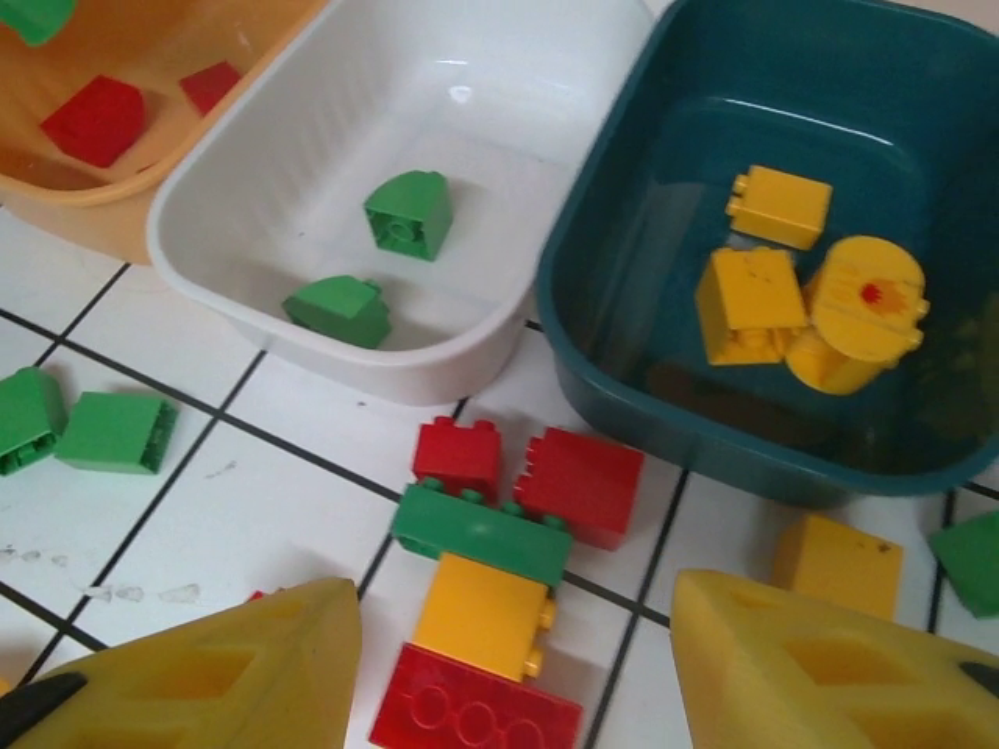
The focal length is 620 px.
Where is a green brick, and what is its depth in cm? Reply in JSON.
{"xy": [119, 433], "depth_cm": 26.0}
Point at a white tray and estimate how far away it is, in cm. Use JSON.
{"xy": [490, 94], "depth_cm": 36.2}
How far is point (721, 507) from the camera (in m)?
0.25
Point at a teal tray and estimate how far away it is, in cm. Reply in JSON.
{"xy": [868, 97], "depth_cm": 31.4}
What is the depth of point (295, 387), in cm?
28.4
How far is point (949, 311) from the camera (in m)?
0.25
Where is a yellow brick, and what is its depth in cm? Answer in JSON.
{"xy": [840, 565], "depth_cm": 20.6}
